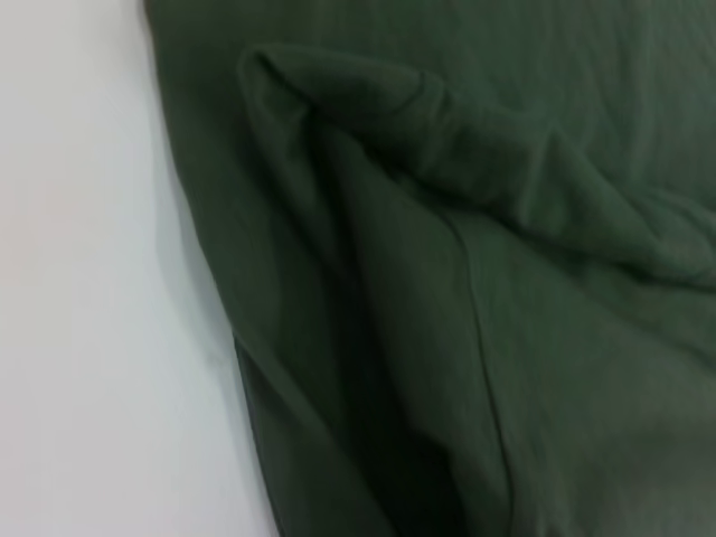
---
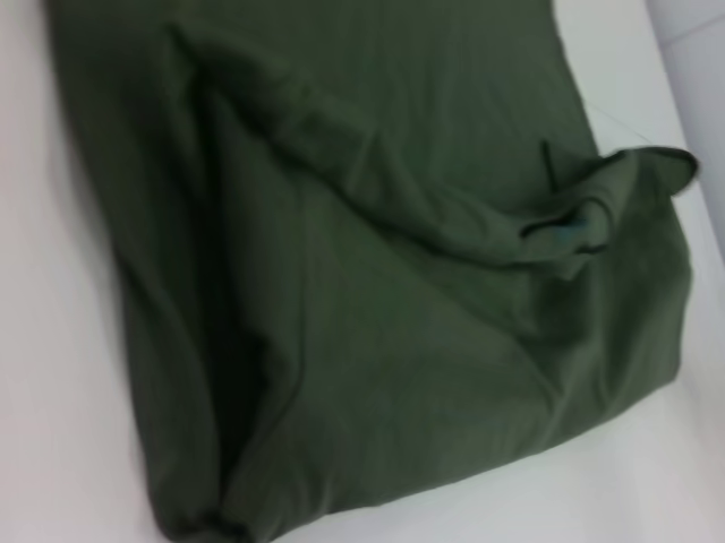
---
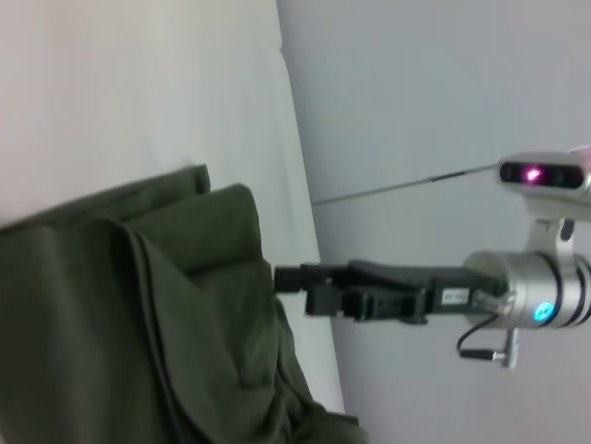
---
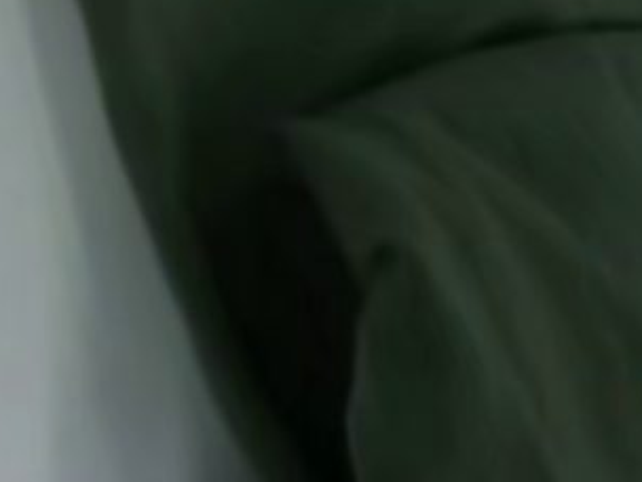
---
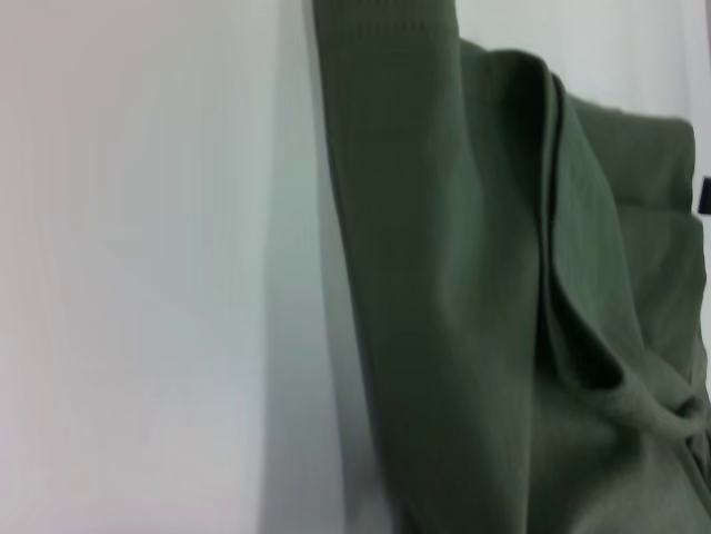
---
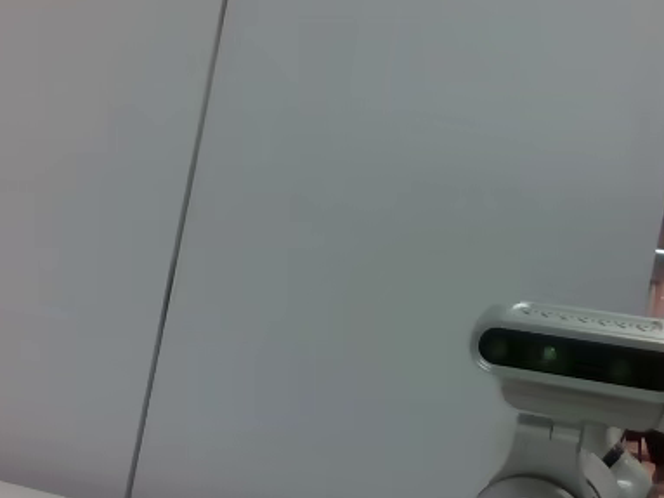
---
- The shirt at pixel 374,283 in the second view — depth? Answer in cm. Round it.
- 33 centimetres.
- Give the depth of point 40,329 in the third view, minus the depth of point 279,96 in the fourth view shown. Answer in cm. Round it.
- 6 centimetres.
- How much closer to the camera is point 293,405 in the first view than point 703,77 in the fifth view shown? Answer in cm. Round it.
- 47 centimetres.
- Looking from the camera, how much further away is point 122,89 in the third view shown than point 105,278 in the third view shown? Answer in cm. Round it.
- 9 centimetres.
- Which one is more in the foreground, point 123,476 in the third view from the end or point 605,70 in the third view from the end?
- Point 123,476 in the third view from the end.
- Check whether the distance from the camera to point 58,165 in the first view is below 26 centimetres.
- Yes.
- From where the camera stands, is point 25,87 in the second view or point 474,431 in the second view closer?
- Point 25,87 in the second view.
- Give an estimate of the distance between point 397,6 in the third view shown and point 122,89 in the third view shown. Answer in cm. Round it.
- 53 centimetres.
